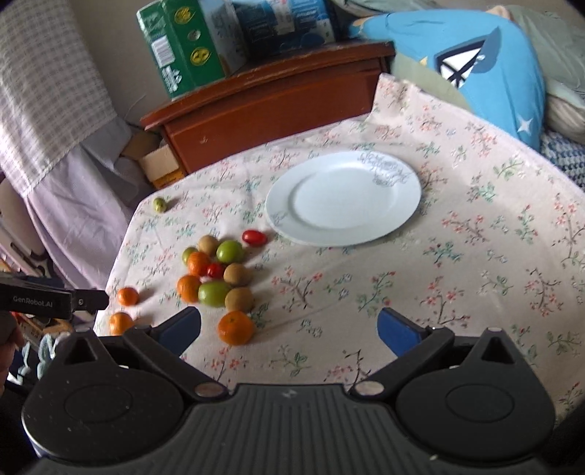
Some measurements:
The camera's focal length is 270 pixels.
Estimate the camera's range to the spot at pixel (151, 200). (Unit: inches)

20.1 inches.

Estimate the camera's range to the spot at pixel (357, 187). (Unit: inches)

14.0 inches.

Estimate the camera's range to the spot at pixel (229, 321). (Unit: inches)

9.2 inches.

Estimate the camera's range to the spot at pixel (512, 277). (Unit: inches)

7.7 inches.

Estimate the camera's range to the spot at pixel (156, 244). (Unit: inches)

15.9 inches.

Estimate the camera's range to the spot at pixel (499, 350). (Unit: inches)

2.5 inches.

